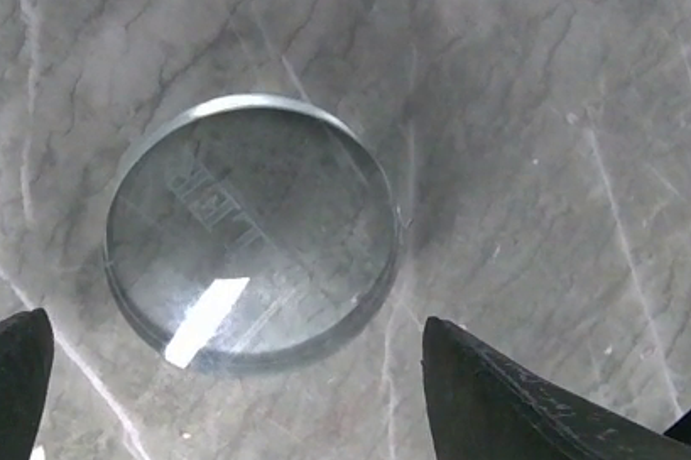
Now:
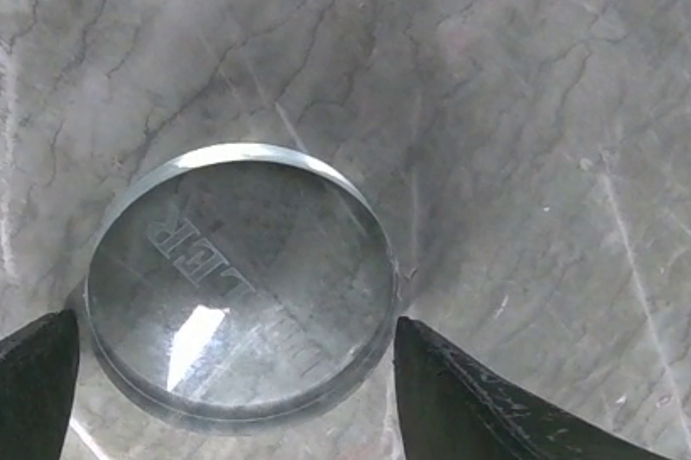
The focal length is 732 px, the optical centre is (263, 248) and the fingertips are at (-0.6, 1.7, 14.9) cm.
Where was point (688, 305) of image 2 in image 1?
[669, 257]
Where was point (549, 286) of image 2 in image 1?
[538, 238]
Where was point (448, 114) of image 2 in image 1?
[443, 68]
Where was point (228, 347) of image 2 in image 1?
[236, 291]
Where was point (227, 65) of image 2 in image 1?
[237, 18]
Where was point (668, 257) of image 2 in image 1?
[650, 211]
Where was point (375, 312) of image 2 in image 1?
[375, 258]
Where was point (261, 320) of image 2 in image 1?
[269, 265]
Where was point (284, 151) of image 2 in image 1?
[291, 101]
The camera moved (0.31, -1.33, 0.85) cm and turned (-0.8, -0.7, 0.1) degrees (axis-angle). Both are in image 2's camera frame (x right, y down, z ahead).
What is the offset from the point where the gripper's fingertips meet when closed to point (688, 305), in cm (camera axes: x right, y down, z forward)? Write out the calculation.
Same point in image 1: (669, 257)
Lens distortion: small
With the camera's turn undone = (669, 257) rotated by (0.8, 0.7, -0.1) degrees = (681, 246)
Parallax in y = 246 − 305 = -59 px
Pixels from centre = 246 − 248 = -2 px
Depth = (focal length × move down − pixels from centre × move ahead) / parallax = (732 × (-1.33) − (-2) × 0.85) / (-59) = (-973.56 − (-1.7)) / (-59) = -971.86 / (-59) = 16.5 cm
Right of the camera = (x − centre x) × depth / focal length = (688 − 263) × 16.5 / 732 = 9.6 cm
Down from the camera = (y − centre y) × depth / focal length = (305 − 248) × 16.5 / 732 = 1.3 cm
Offset = (right, down, depth) − fingertips = (9.6, 1.3, 16.5) − (-0.6, 1.7, 14.9) = (10.2, -0.4, 1.6) cm
Between the fingers? no
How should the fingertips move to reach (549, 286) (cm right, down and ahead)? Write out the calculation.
Same point in image 1: (538, 238)
Lens distortion: small
With the camera's turn undone = (538, 238) rotated by (0.8, 0.7, -0.1) degrees = (548, 227)
Parallax in y = 227 − 286 = -59 px
Pixels from centre = 227 − 248 = -21 px
Depth = (focal length × move down − pixels from centre × move ahead) / parallax = (732 × (-1.33) − (-21) × 0.85) / (-59) = (-973.56 − (-17.85)) / (-59) = -955.71 / (-59) = 16.2 cm
Right of the camera = (x − centre x) × depth / focal length = (549 − 263) × 16.2 / 732 = 6.3 cm
Down from the camera = (y − centre y) × depth / focal length = (286 − 248) × 16.2 / 732 = 0.8 cm
Offset = (right, down, depth) − fingertips = (6.3, 0.8, 16.2) − (-0.6, 1.7, 14.9) = (6.9, -0.9, 1.3) cm
Between the fingers? no
